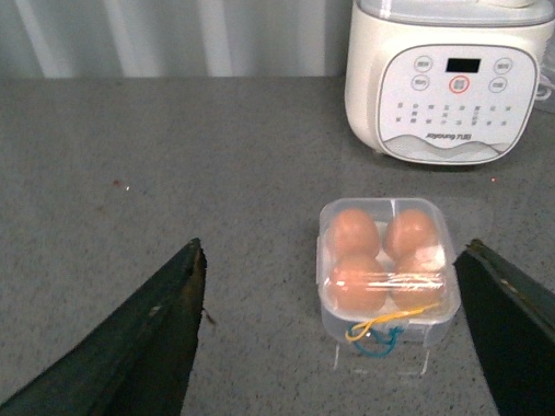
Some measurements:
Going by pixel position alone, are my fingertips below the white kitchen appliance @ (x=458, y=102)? Yes.
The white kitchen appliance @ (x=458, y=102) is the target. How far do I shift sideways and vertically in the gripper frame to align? Right by 15.8 centimeters, down by 9.5 centimeters.
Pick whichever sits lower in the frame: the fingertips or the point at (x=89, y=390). The point at (x=89, y=390).
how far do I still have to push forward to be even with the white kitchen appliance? 32.9 centimeters.
